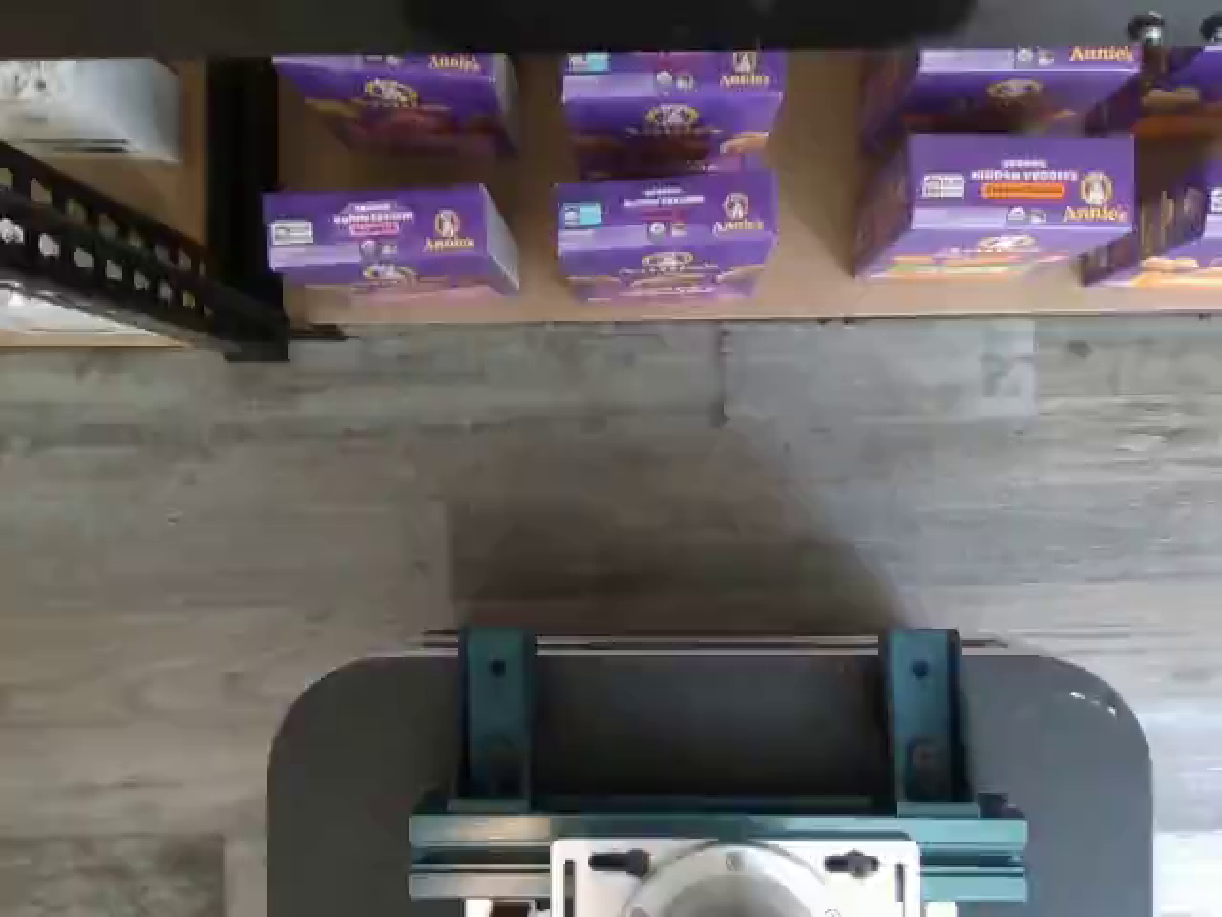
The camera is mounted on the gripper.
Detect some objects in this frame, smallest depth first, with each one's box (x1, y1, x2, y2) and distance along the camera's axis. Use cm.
- black metal shelf frame: [0, 61, 290, 361]; 63.6 cm
- purple Annie's box: [556, 170, 777, 300]; 72.8 cm
- purple Annie's box: [855, 134, 1134, 279]; 73.2 cm
- purple Annie's box: [263, 185, 517, 298]; 73.3 cm
- purple Annie's box: [861, 46, 1140, 149]; 74.7 cm
- purple Annie's box: [1083, 162, 1222, 290]; 77.0 cm
- purple Annie's box: [561, 52, 785, 178]; 77.5 cm
- purple Annie's box: [273, 53, 516, 159]; 82.5 cm
- white box: [0, 59, 181, 162]; 86.7 cm
- white box: [0, 287, 158, 338]; 87.3 cm

